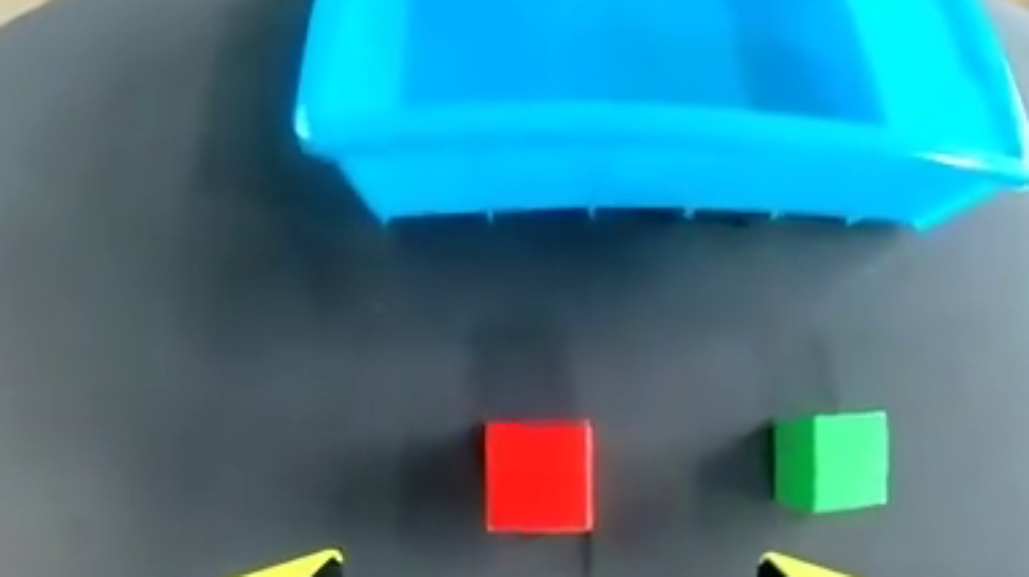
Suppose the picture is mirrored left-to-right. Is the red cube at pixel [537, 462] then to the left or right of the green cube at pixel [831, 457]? right
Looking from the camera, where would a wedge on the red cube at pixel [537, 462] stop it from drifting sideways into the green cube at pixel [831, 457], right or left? right
